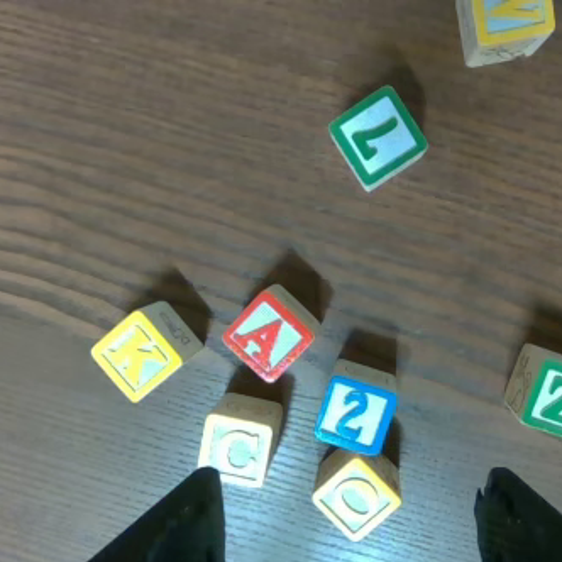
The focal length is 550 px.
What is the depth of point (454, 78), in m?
0.241
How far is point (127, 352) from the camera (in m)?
0.234
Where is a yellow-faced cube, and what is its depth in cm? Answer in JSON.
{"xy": [359, 491], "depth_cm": 23.9}
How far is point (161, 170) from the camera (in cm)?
25.2
